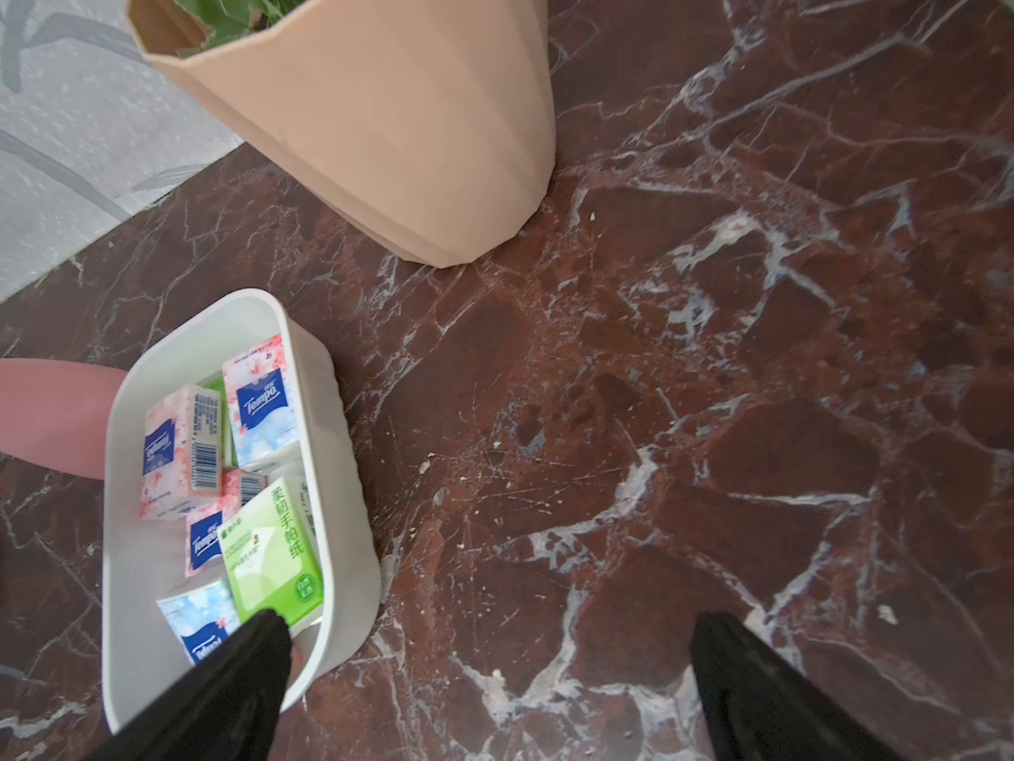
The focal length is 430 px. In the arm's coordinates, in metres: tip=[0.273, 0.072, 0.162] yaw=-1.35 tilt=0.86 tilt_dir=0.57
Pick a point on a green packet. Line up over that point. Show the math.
Green packet: at (273, 566)
Where the gripper would land: (596, 576)
Error right in the picture ≈ -0.163 m
Error up in the picture ≈ 0.003 m
Picture right, in the arm's axes = (cos(yaw), sin(yaw)) = (cos(-1.35), sin(-1.35)) = (0.219, -0.976)
Picture up, in the arm's axes = (-sin(yaw), cos(yaw)) = (0.976, 0.219)
Move = error right · picture right + error up · picture up = -0.163 · (0.219, -0.976) + 0.003 · (0.976, 0.219) = (-0.033, 0.160) m
New position = tip + move = (0.273, 0.072) + (-0.033, 0.160) = (0.240, 0.232) m
Length of the move = √((-0.033)² + 0.160²) = 0.163 m
Already lined up (within 0.02 m)? 0.163 ≥ 0.02, so no
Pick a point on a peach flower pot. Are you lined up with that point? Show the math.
Peach flower pot: at (391, 99)
Where the gripper would land: (596, 576)
Error right in the picture ≈ -0.052 m
Error up in the picture ≈ 0.181 m
Picture right, in the arm's axes = (cos(yaw), sin(yaw)) = (cos(-1.35), sin(-1.35)) = (0.219, -0.976)
Picture up, in the arm's axes = (-sin(yaw), cos(yaw)) = (0.976, 0.219)
Move = error right · picture right + error up · picture up = -0.052 · (0.219, -0.976) + 0.181 · (0.976, 0.219) = (0.165, 0.090) m
New position = tip + move = (0.273, 0.072) + (0.165, 0.090) = (0.438, 0.162) m
Length of the move = √(0.165² + 0.090²) = 0.188 m
Lined up (within 0.02 m)? 0.188 ≥ 0.02, so no
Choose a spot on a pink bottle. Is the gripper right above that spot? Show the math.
Pink bottle: at (32, 408)
Where the gripper would land: (596, 576)
Error right in the picture ≈ -0.364 m
Error up in the picture ≈ 0.094 m
Picture right, in the arm's axes = (cos(yaw), sin(yaw)) = (cos(-1.35), sin(-1.35)) = (0.219, -0.976)
Picture up, in the arm's axes = (-sin(yaw), cos(yaw)) = (0.976, 0.219)
Move = error right · picture right + error up · picture up = -0.364 · (0.219, -0.976) + 0.094 · (0.976, 0.219) = (0.012, 0.376) m
New position = tip + move = (0.273, 0.072) + (0.012, 0.376) = (0.285, 0.448) m
Length of the move = √(0.012² + 0.376²) = 0.376 m
Lined up (within 0.02 m)? 0.376 ≥ 0.02, so no
